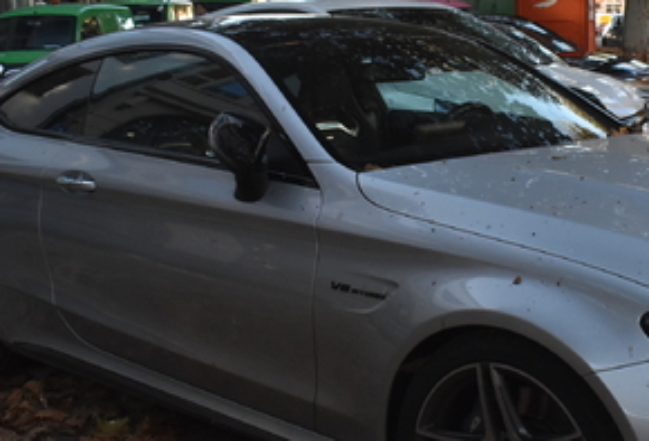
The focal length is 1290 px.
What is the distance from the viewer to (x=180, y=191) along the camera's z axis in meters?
4.17

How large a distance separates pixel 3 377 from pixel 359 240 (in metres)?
2.44

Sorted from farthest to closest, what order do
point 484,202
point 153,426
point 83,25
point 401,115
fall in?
1. point 83,25
2. point 153,426
3. point 401,115
4. point 484,202

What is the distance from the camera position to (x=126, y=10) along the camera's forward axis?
21.2 metres

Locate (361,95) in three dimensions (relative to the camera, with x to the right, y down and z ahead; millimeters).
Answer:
(119, -400, 4146)

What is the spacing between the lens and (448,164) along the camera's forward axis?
384 cm

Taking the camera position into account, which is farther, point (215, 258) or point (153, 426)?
point (153, 426)

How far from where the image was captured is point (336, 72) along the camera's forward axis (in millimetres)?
4223

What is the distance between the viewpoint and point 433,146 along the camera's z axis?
4.01 m

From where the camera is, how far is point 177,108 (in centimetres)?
443

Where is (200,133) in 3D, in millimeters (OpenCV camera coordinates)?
(-400, -283, 4270)

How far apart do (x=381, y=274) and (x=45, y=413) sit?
79.6 inches

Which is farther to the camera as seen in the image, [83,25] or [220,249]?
[83,25]

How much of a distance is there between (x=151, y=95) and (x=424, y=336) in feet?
5.50

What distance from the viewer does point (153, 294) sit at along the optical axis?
4.26m

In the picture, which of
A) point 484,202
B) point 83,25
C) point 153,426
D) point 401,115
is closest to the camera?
point 484,202

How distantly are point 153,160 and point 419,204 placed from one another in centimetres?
119

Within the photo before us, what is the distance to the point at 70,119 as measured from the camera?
4907mm

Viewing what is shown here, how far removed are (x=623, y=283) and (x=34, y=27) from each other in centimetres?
1769

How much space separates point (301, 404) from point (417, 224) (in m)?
0.68

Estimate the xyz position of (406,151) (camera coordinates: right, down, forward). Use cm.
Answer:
(25, -21, 394)

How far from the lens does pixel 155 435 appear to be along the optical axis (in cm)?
475

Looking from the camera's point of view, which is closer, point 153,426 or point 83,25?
point 153,426
